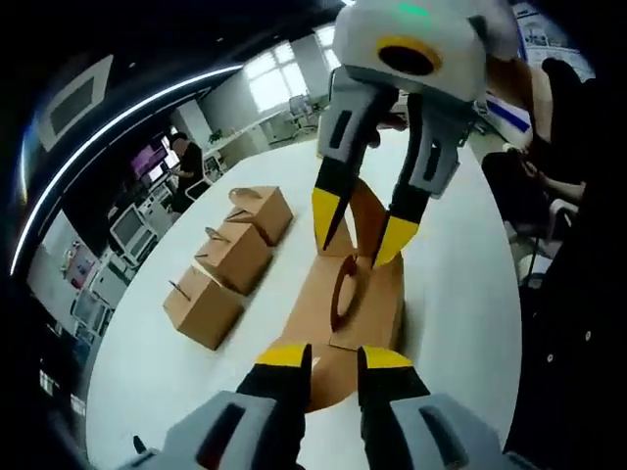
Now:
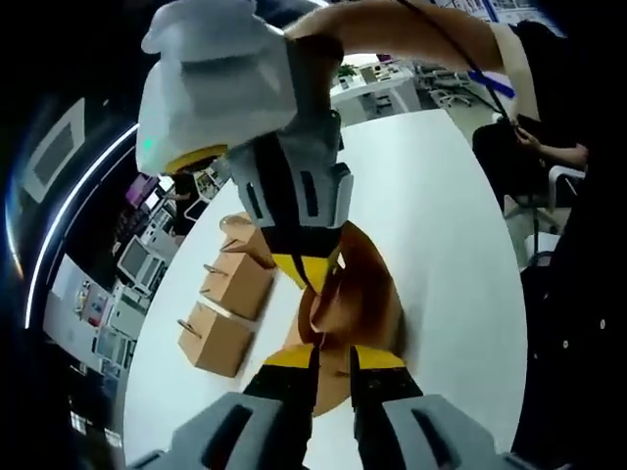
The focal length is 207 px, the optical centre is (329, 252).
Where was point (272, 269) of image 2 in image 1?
[275, 247]
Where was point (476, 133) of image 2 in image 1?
[486, 158]
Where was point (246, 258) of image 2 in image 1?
[252, 228]
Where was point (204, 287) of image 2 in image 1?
[201, 252]
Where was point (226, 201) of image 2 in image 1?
[232, 182]
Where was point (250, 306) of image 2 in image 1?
[245, 280]
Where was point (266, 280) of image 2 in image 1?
[266, 257]
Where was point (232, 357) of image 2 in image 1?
[217, 329]
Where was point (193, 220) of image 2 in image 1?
[192, 200]
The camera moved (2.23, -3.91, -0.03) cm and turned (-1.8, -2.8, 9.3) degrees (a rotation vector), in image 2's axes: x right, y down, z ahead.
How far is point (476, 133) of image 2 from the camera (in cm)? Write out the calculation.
Match in image 1: (486, 158)
Lens distortion: too large to triangulate
Estimated depth ≈ 51.9 cm
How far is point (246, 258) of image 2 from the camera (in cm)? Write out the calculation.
Match in image 1: (252, 228)
Lens distortion: small
Corrected for the turn = (252, 228) rotated by (1.8, 2.8, -9.3) degrees = (260, 234)
Parallax in y = 234 − 258 = -24 px
Pixels from centre = 234 − 252 = -18 px
Depth = (focal length × move down − pixels from centre × move ahead) / parallax = (207 × (-3.91) − (-18) × (-0.03)) / (-24) = (-809.37 − 0.54) / (-24) = -809.91 / (-24) = 33.7 cm
